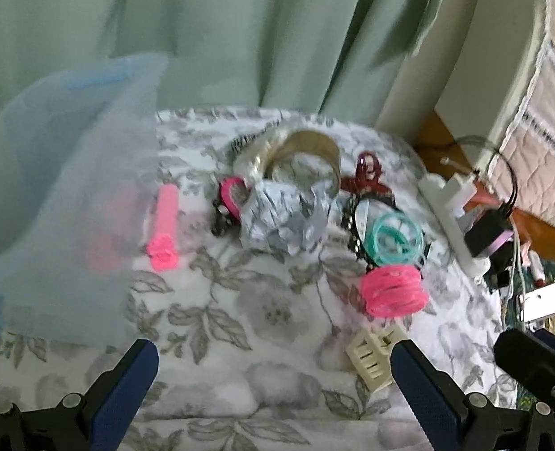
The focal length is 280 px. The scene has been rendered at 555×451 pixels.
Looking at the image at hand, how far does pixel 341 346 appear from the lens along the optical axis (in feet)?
0.769

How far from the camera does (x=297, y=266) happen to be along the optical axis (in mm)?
286

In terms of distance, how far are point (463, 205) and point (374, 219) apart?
0.536 feet

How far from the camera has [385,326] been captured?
9.95 inches

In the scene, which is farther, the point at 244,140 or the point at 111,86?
the point at 244,140

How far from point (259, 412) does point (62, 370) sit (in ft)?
0.623

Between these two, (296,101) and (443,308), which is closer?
(443,308)

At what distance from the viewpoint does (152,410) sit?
0.168m

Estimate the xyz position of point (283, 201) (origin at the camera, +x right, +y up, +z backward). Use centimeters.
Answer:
(0.5, 2.3, -26.0)

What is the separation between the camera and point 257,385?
0.198 m

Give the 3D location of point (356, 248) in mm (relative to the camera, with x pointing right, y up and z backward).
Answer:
(86, -23, -290)

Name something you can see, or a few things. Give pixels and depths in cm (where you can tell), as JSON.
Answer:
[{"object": "floral blanket", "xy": [257, 402], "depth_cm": 18.6}, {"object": "container", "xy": [28, 206]}]

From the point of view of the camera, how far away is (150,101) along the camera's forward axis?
241mm

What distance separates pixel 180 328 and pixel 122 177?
141 millimetres

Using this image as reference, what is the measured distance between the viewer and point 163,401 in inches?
6.91

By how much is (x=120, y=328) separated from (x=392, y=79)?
1.906 feet

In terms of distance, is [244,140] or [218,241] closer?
[218,241]

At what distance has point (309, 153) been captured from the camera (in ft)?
0.944
